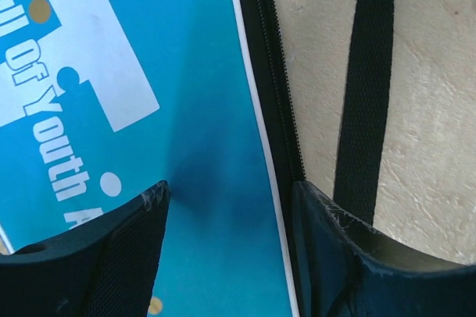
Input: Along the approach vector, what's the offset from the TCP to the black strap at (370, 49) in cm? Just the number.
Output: 5
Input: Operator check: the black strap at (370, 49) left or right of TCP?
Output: right
